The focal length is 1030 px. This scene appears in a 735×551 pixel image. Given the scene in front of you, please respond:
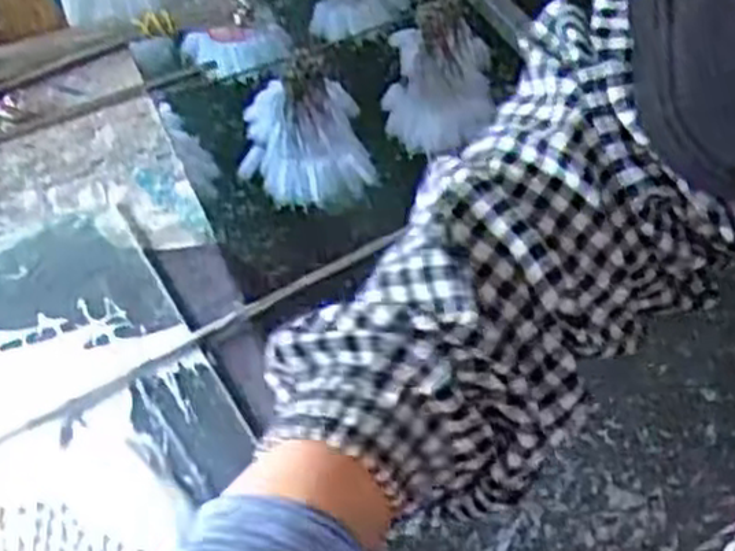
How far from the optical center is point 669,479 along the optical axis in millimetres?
1250

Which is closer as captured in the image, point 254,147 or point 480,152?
point 480,152

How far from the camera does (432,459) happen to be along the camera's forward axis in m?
0.329

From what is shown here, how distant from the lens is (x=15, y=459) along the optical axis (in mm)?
473

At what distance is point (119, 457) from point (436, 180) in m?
0.203

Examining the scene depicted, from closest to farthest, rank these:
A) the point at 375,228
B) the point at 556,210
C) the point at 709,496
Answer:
the point at 556,210
the point at 709,496
the point at 375,228

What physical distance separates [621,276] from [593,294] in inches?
0.54

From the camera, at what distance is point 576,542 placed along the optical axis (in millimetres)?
1202

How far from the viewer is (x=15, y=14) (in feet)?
2.265

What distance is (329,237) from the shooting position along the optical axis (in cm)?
150.2

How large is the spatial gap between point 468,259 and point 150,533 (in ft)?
0.638

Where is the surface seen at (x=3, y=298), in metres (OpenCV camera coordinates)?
(-0.193, 0.012, 0.548)

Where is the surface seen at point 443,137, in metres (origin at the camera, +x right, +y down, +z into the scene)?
(0.104, -0.189, 1.410)

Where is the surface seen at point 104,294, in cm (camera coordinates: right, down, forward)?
(-13.8, 1.0, 54.3)

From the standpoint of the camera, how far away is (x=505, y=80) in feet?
5.249

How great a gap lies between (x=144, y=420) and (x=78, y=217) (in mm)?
148

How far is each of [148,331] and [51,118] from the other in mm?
201

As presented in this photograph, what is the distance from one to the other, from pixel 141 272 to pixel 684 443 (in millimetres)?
903

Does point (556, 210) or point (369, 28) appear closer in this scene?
point (556, 210)

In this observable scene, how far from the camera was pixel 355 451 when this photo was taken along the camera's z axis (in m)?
0.315

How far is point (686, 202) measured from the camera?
1.235ft

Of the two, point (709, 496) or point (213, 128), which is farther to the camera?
point (213, 128)

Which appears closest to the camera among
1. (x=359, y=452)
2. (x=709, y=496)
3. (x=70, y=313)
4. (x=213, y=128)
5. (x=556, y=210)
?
(x=359, y=452)
